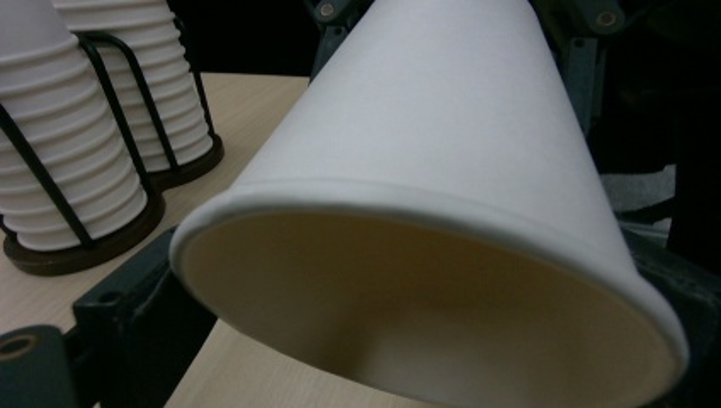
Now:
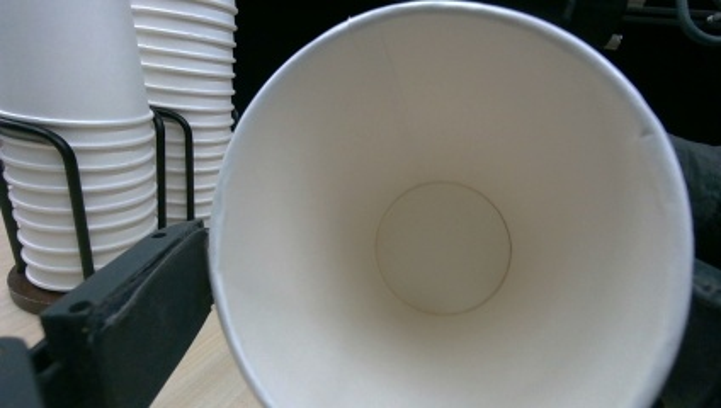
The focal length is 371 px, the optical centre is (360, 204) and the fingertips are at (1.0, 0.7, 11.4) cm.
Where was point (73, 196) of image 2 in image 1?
[22, 150]
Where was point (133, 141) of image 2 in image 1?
[65, 75]
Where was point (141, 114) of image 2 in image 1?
[61, 40]
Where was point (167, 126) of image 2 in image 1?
[103, 53]
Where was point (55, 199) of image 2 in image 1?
[4, 157]
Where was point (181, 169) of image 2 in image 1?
[138, 100]
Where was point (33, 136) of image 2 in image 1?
out of view
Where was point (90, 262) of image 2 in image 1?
[74, 216]
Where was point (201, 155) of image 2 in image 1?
[155, 79]
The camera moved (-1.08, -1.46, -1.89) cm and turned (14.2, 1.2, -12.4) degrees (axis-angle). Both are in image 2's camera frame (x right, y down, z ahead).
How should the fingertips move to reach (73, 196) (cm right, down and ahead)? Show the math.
Same point in image 1: (22, 150)
Lens distortion: small
Corrected for the turn = (22, 150) rotated by (-14.2, -1.2, 12.4) degrees = (27, 170)
Shift in x = 27 − 73 = -46 px
Pixels from centre = 27 − 360 = -333 px
Depth = (focal length × move right − pixels from centre × move ahead) / shift = (371 × (-1.08) − (-333) × (-1.89)) / (-46) = (-400.68 − 629.37) / (-46) = -1030.05 / (-46) = 22.4 cm
Right of the camera ≈ -17.6 cm
Down from the camera ≈ -0.5 cm
From the fingertips = (right, down, depth) − fingertips = (-17.6, -0.5, 22.4) − (1.0, 0.7, 11.4) = (-18.6, -1.2, 11.0) cm
Would the fingertips close on that exact spot? no
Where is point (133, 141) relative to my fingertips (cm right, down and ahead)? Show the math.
Same point in image 1: (65, 75)
Lens distortion: small
Corrected for the turn = (65, 75) rotated by (-14.2, -1.2, 12.4) degrees = (97, 113)
Shift in x = 97 − 133 = -36 px
Pixels from centre = 97 − 360 = -263 px
Depth = (focal length × move right − pixels from centre × move ahead) / shift = (371 × (-1.08) − (-263) × (-1.89)) / (-36) = (-400.68 − 497.07) / (-36) = -897.75 / (-36) = 24.9 cm
Right of the camera ≈ -15.4 cm
Down from the camera ≈ -4.3 cm
From the fingertips = (right, down, depth) − fingertips = (-15.4, -4.3, 24.9) − (1.0, 0.7, 11.4) = (-16.4, -5.0, 13.5) cm
Would the fingertips close on that exact spot? no
